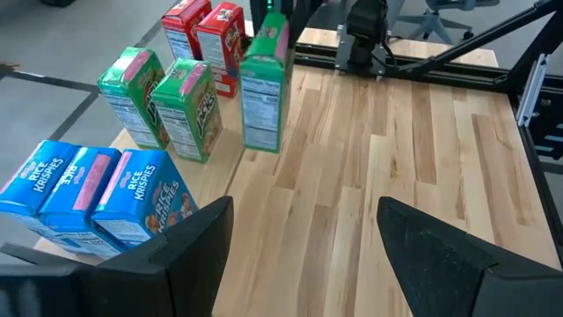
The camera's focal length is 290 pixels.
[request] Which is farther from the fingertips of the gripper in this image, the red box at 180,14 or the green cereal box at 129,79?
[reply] The red box
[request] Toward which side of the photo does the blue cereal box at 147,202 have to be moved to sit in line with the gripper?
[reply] Right
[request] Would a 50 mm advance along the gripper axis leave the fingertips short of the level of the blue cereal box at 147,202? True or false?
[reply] True
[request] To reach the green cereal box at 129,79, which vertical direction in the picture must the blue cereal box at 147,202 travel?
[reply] Up
